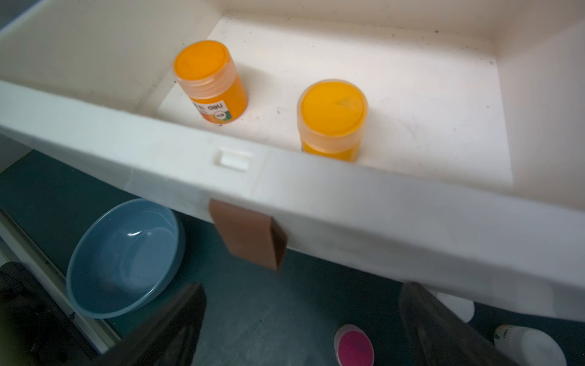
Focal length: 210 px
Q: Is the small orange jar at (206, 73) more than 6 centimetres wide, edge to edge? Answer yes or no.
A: no
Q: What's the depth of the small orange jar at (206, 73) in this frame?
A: 12.8 centimetres
